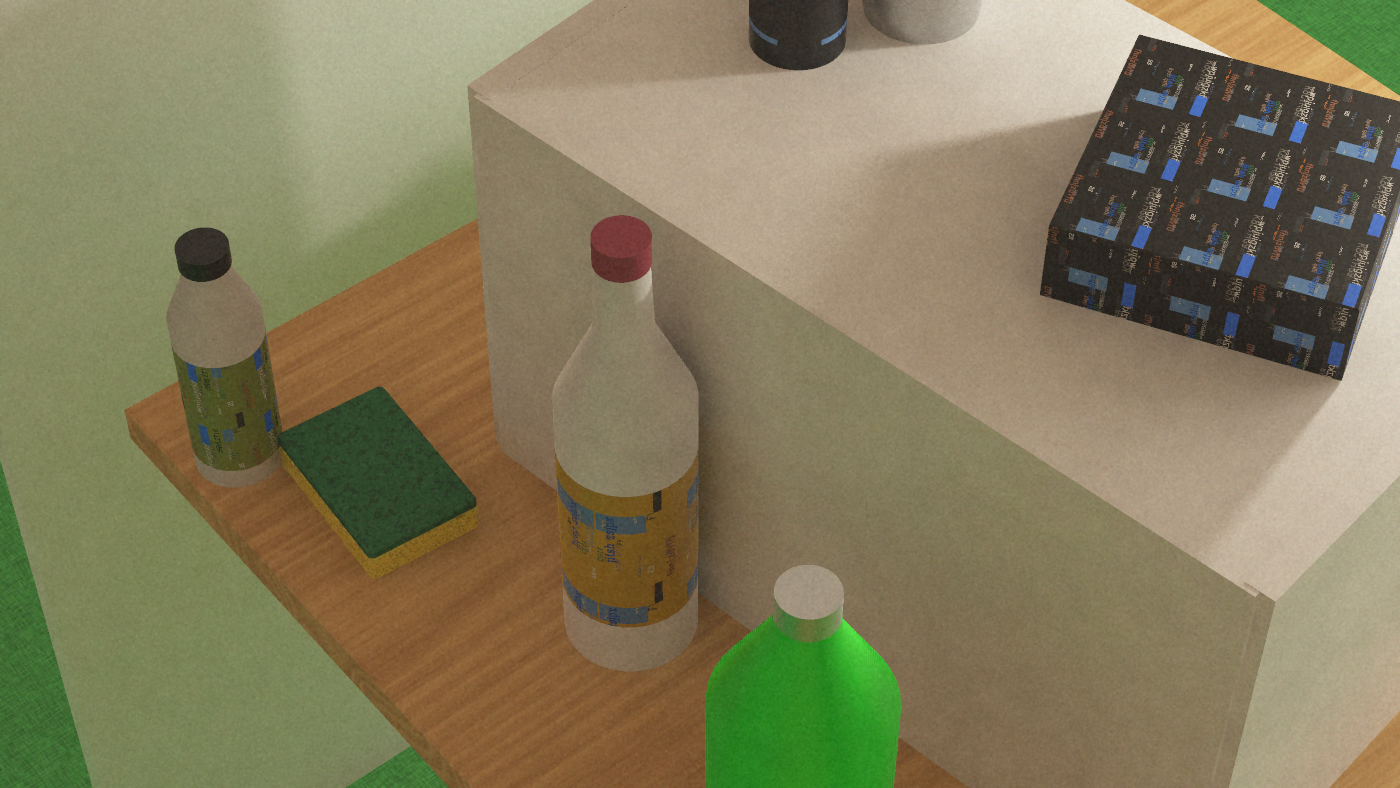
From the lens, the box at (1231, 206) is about 1.31 meters away.
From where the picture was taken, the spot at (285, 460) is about 1.62 meters away.
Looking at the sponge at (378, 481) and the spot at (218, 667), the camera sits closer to the sponge at (378, 481).
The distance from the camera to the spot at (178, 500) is 2.07 meters.
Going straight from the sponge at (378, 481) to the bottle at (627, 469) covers 0.24 meters.
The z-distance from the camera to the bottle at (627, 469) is 1.40 meters.
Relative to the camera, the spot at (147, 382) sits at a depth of 1.97 meters.
